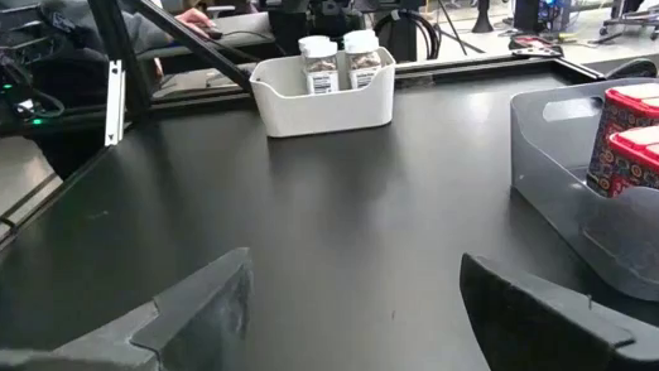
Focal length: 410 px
Query: What is the Euclidean distance between point (265,345) and point (404,299), in cm?
Result: Roughly 9.8 cm
Query: What's the distance from my viewpoint to point (573,342), in cm?
Result: Roughly 6.5 cm
Query: Nearer to camera: point (635,279), or point (520,307)?
Result: Point (520,307)
